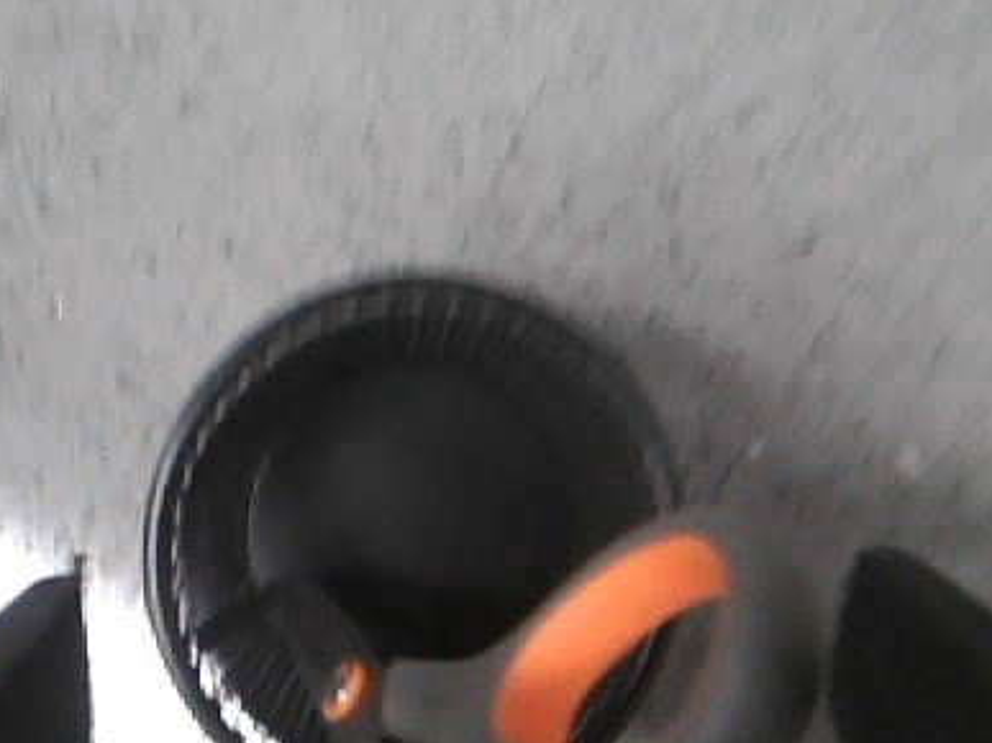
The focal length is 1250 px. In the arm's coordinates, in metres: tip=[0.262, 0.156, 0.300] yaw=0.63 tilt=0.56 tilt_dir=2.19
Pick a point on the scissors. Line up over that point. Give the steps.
Scissors: at (483, 723)
Spot straight below the gripper: (478, 640)
Error right in the image: about 0.000 m
Error up in the image: about -0.009 m
Image right, in the arm's axes = (cos(yaw), sin(yaw)) = (cos(0.63), sin(0.63)) = (0.808, 0.589)
Image up, in the arm's axes = (-sin(yaw), cos(yaw)) = (-0.589, 0.808)
Move = error right * image right + error up * image up = 0.000 * (0.808, 0.589) + (-0.009) * (-0.589, 0.808) = (0.005, -0.007) m
Goal = tip + move = (0.262, 0.156) + (0.005, -0.007) = (0.267, 0.149) m
Distance to move = sqrt(0.005^2 + (-0.007)^2) = 0.009 m
Lined up before moving (within 0.02 m)? 0.009 < 0.02, so yes
